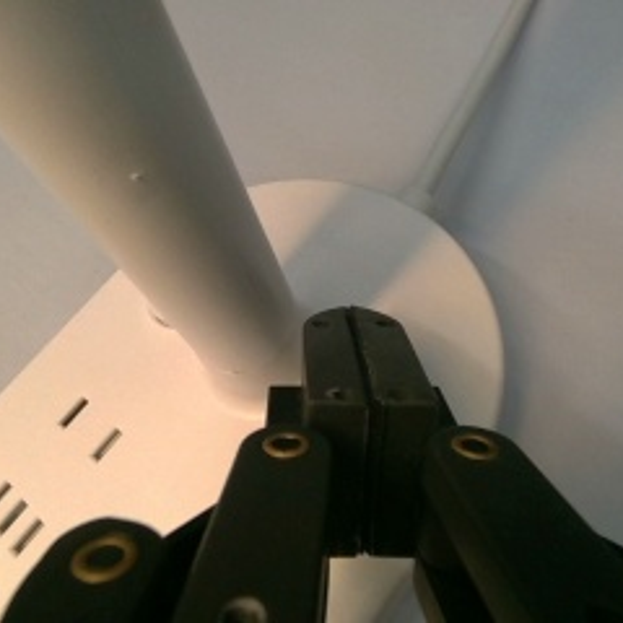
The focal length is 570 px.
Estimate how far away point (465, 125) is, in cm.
17.7
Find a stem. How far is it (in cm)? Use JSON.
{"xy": [118, 170], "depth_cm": 6.1}
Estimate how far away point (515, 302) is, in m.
0.148
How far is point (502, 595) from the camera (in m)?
0.047
